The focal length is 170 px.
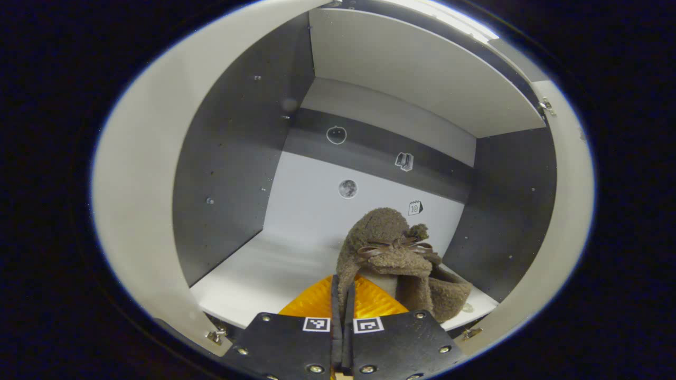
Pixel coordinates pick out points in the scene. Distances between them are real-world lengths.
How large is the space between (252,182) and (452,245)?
1.681 feet

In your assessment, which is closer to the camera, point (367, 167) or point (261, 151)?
point (261, 151)

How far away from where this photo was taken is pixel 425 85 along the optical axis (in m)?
0.241

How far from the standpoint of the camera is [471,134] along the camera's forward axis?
1.032 feet

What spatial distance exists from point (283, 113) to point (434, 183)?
0.359 meters

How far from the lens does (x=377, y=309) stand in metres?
0.075

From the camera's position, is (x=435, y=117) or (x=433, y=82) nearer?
(x=433, y=82)

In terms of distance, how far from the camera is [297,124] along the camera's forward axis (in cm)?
32.4

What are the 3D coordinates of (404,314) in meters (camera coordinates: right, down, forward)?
(0.033, 0.071, 0.060)

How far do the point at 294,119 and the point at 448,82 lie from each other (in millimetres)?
326

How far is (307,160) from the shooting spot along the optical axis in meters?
0.335

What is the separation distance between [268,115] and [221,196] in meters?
0.145

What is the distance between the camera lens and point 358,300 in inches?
3.47

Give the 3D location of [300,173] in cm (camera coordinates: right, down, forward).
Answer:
(-8.0, -4.4, 33.7)

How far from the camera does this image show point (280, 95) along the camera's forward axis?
0.684 feet

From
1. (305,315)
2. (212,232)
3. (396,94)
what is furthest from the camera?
(396,94)

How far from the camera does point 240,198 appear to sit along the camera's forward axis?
0.221m

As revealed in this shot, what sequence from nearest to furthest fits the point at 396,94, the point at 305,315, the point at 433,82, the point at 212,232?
1. the point at 305,315
2. the point at 212,232
3. the point at 433,82
4. the point at 396,94

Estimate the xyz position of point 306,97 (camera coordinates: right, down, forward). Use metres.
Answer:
(-0.074, -0.239, 0.315)

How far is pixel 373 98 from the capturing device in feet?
1.103

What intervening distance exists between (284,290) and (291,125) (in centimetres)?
34.9

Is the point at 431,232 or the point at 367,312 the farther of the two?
the point at 431,232

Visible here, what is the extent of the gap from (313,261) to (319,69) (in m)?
0.475
